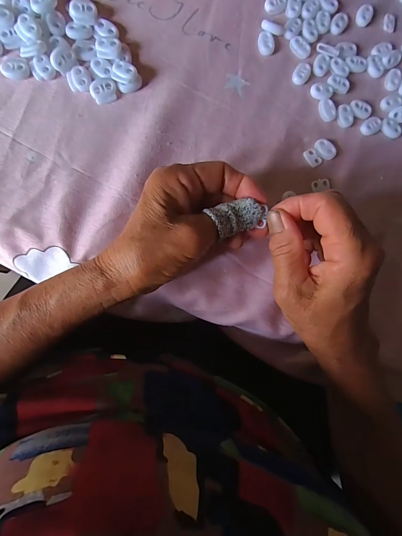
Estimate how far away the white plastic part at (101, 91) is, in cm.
25.9
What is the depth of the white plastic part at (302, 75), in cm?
28.6
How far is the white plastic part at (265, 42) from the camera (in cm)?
28.4
